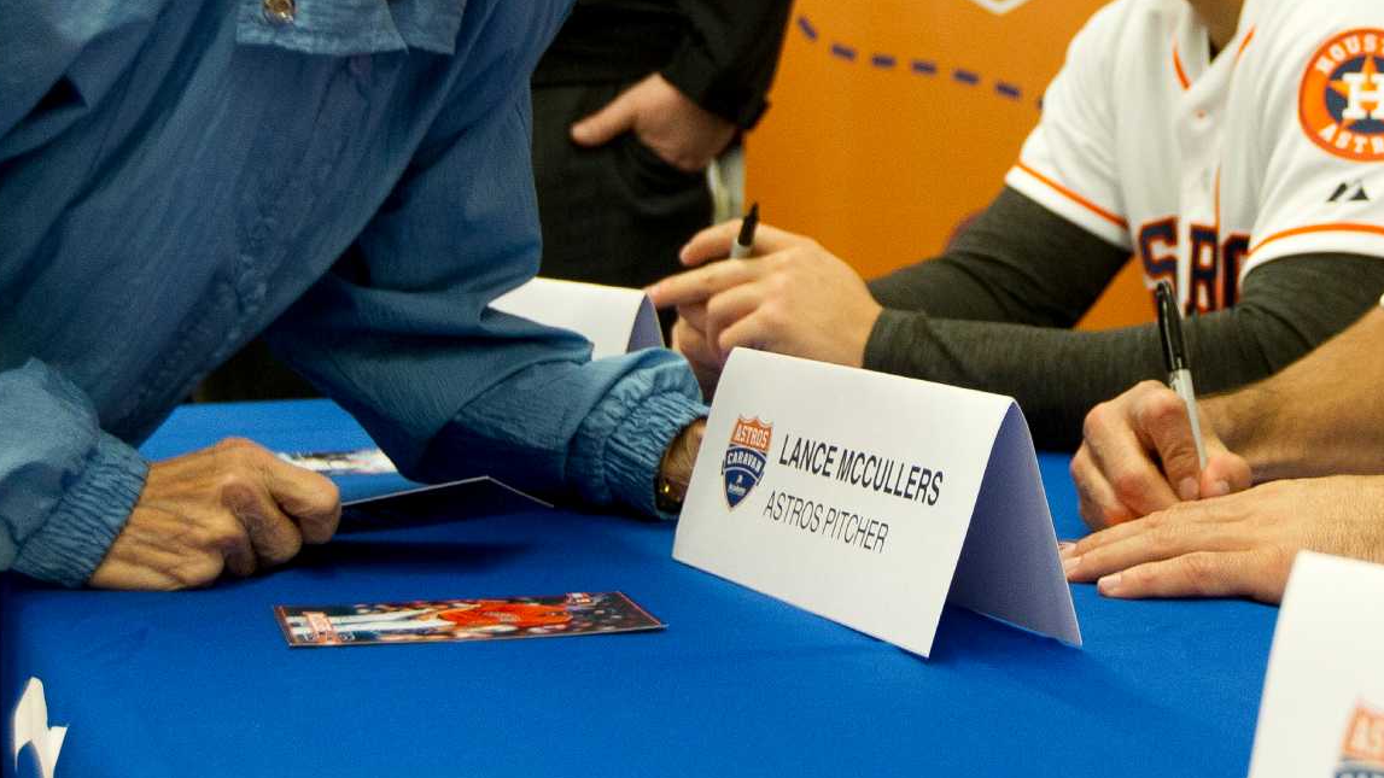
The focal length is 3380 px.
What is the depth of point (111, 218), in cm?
189.7
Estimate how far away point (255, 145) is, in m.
1.955
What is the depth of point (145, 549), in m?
1.851
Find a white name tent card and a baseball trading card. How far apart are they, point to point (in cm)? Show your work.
White name tent card: pixel (874, 499), depth ≈ 181.4 cm
Baseball trading card: pixel (466, 620), depth ≈ 176.8 cm
Gap across the image ≈ 22.0 cm
Depth gap = 181.4 - 176.8 = 4.6 cm
Straight-line distance = sqrt(gap across the image^2 + depth gap^2) = sqrt(22.0^2 + 4.6^2) = 22.5 cm
